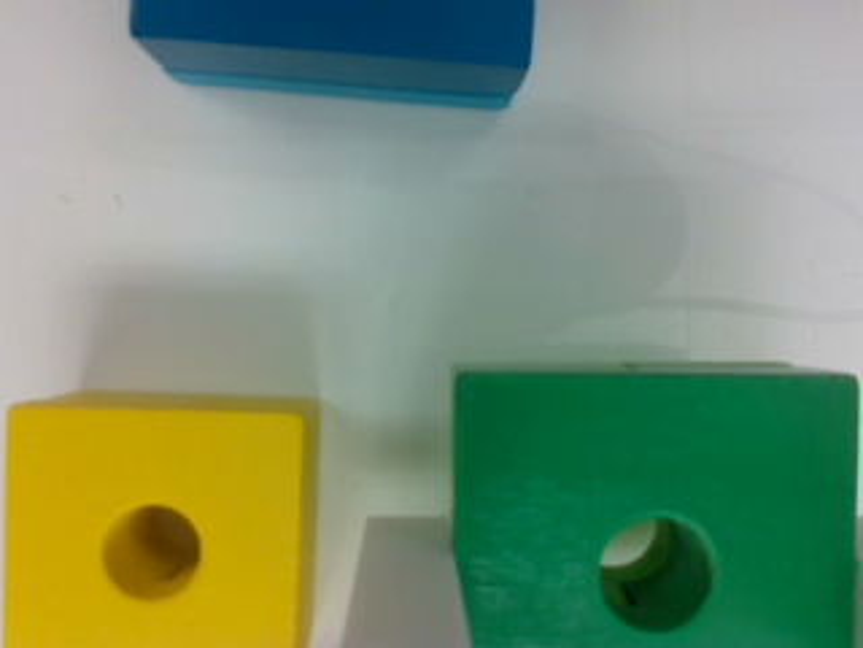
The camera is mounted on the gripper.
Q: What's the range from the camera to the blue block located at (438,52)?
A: approximately 14.1 cm
